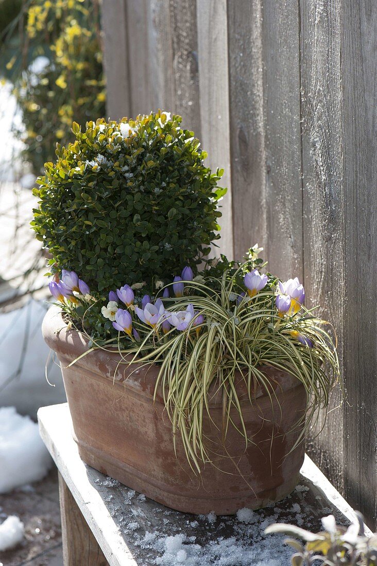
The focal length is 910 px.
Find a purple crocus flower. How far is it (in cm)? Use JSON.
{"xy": [293, 294], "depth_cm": 146.9}
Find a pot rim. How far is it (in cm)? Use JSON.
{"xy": [139, 371], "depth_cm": 139.5}
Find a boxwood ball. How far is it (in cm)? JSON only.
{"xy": [129, 202], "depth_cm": 150.5}
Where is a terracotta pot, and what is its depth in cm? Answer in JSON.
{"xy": [149, 434], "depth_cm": 142.8}
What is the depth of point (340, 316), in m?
1.505
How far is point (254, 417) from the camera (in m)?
1.375
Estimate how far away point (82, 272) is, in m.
1.554
